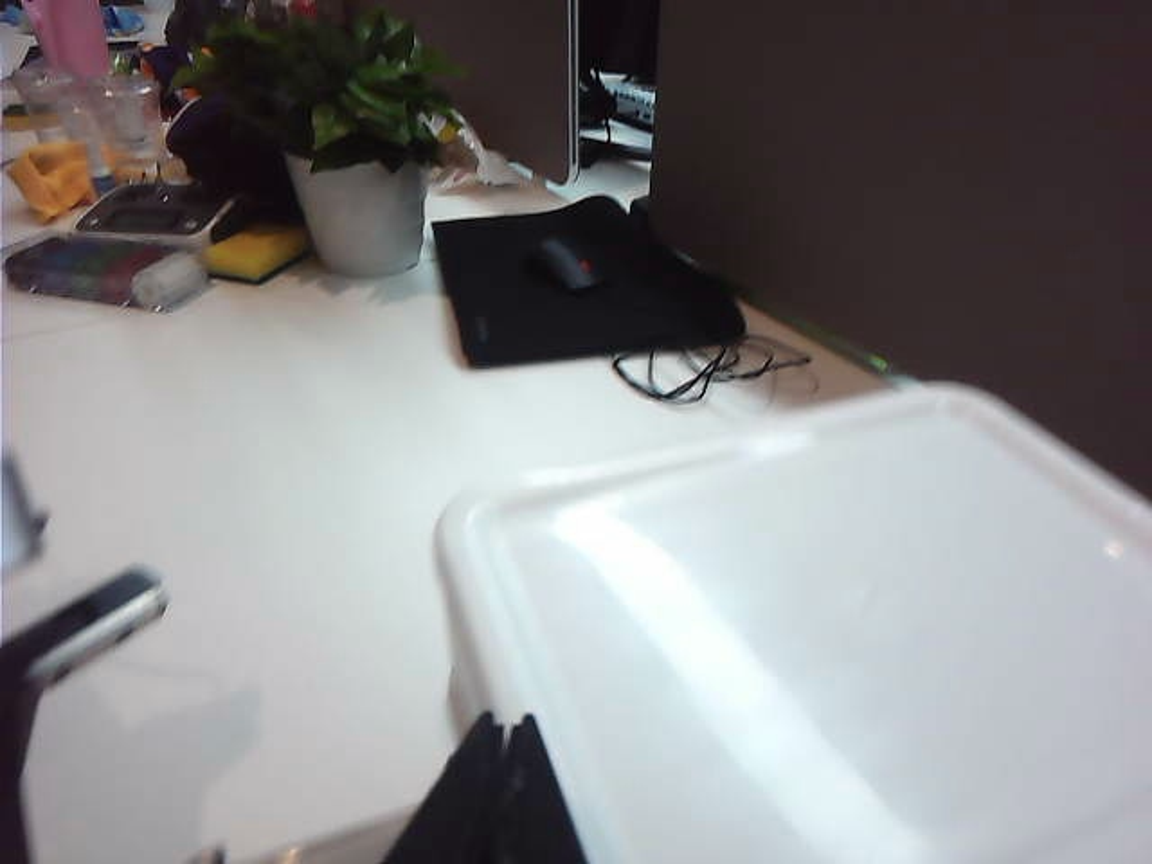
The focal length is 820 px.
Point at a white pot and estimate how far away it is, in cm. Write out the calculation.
Pixel: (362, 207)
Edge pixels: (305, 214), (423, 222)
Span in pixels = sqrt((423 - 305)^2 + (222 - 214)^2) = 118 px
Actual span: about 12.5 cm
Depth = focal length * actual span / span in pixels = 820 * 12.5 / 118 = 86.9 cm
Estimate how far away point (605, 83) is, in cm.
132.0
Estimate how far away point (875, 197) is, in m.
0.668
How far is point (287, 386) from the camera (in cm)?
72.4
